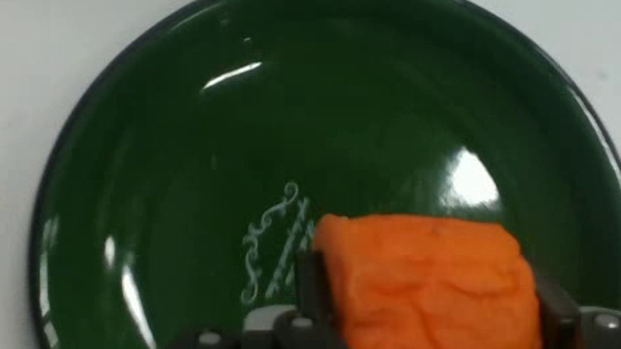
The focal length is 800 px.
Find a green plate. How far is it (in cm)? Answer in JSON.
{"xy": [300, 96], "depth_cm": 34.2}
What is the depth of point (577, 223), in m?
0.31
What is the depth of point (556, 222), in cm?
31.2
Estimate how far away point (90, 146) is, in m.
0.32
